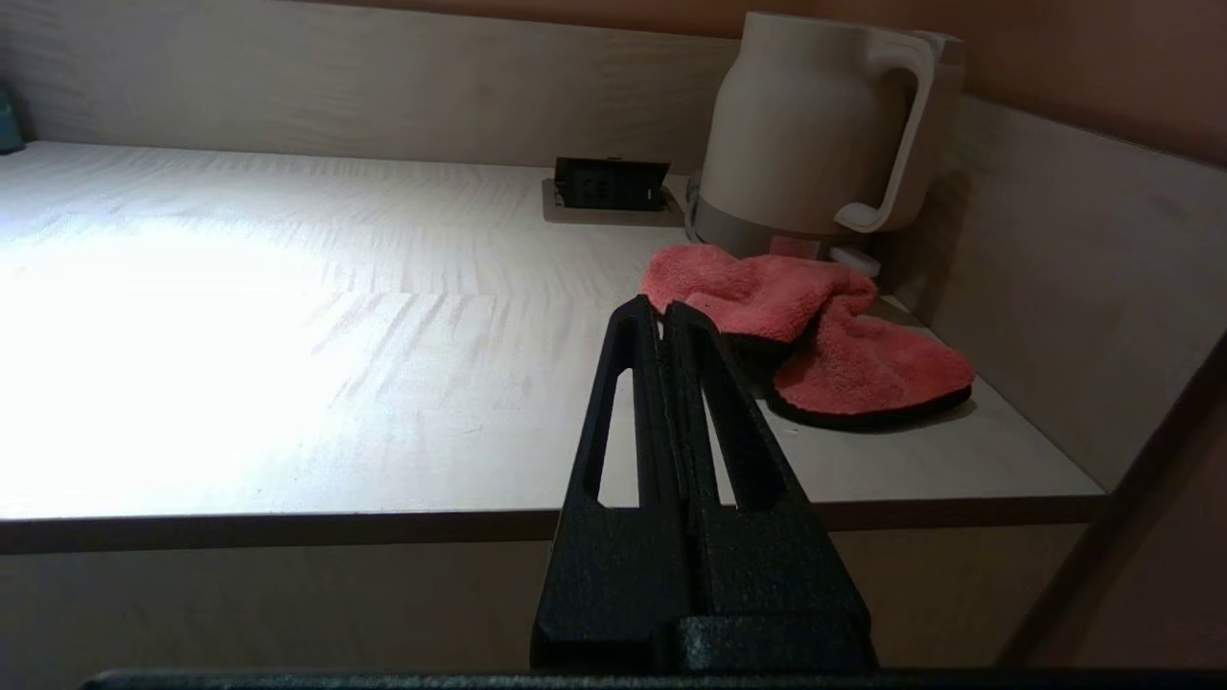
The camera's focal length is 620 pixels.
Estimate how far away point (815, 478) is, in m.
0.303
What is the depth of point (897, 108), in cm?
41.9
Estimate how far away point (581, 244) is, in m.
0.529
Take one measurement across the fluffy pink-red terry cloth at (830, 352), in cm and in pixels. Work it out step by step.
Actual size: about 17.9 cm
Edge pixels: (700, 244), (913, 420)
Size in pixels = sqrt((913 - 700)^2 + (420 - 244)^2) = 276 px
